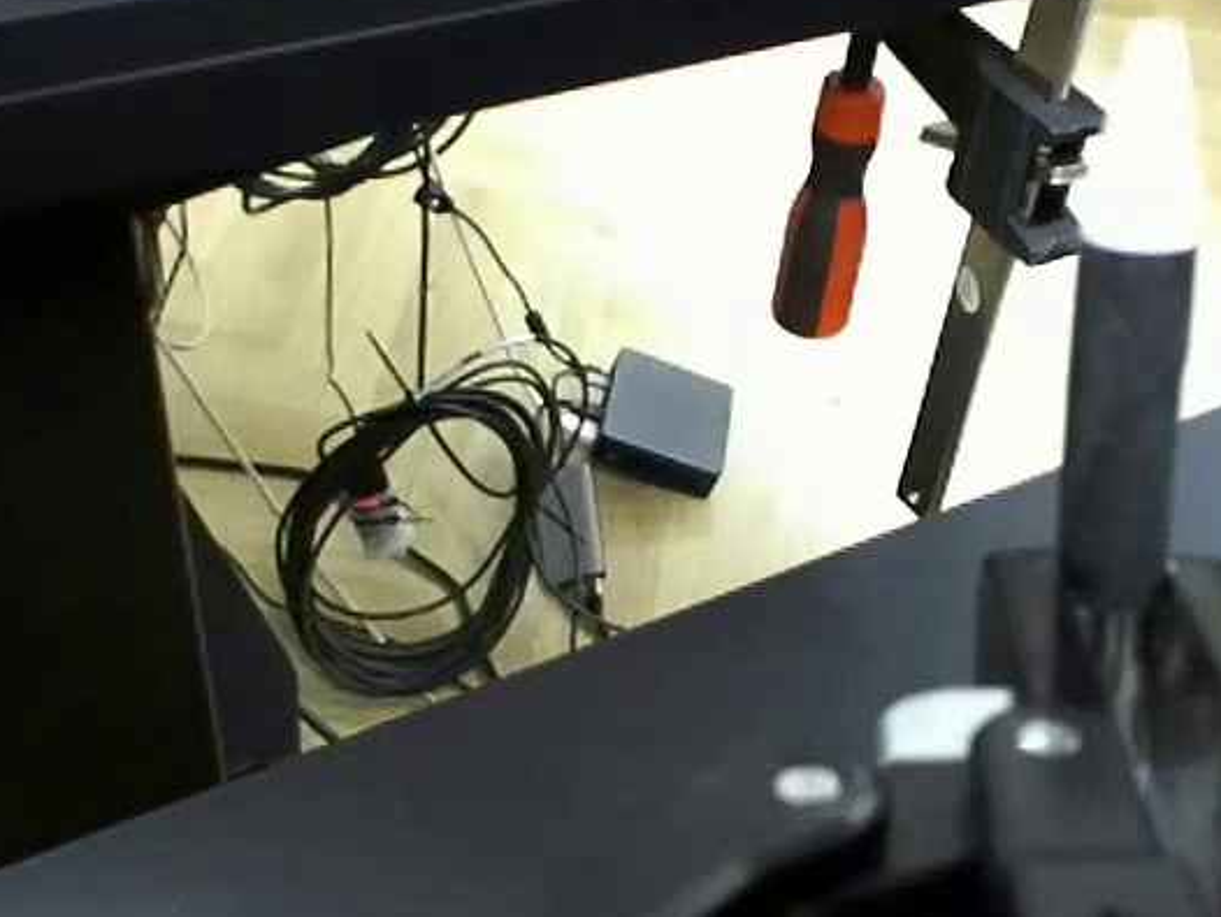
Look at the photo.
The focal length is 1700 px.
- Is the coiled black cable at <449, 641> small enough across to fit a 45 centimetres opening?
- Yes.
